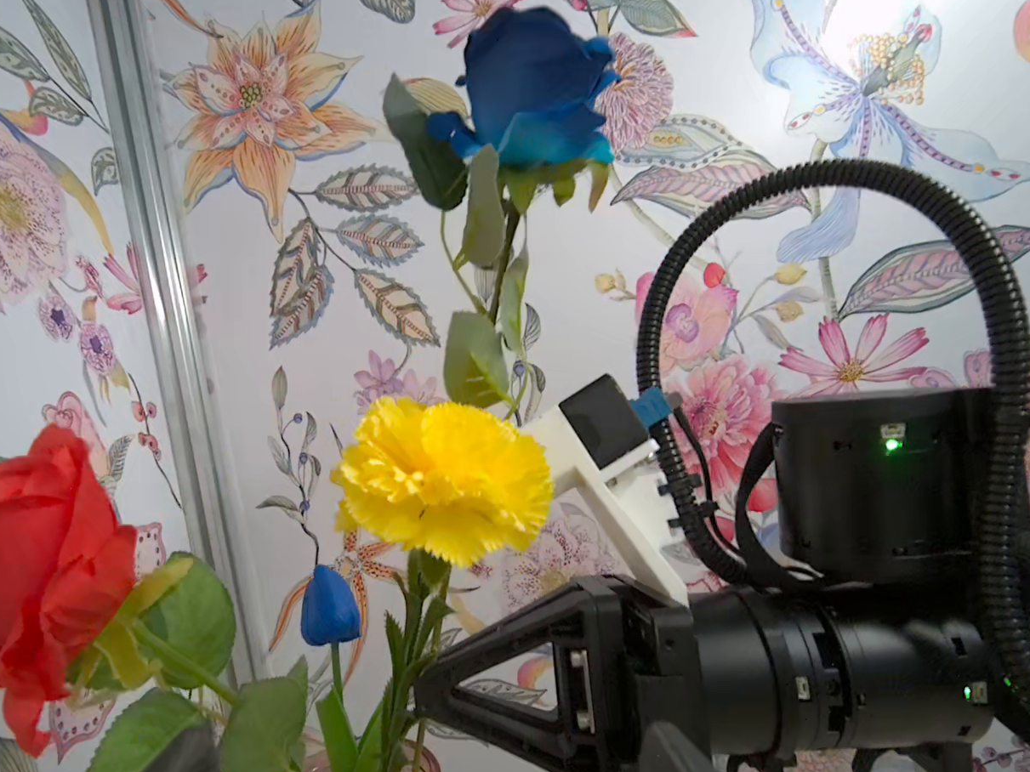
how long is the ruffled yellow flower
A rough figure will do.
approx. 71 millimetres
Check whether the ruffled yellow flower measures more than 76 millimetres from side to side. (Y/N)
N
What's the camera's distance to the ruffled yellow flower? A rough figure will do.
approx. 182 millimetres
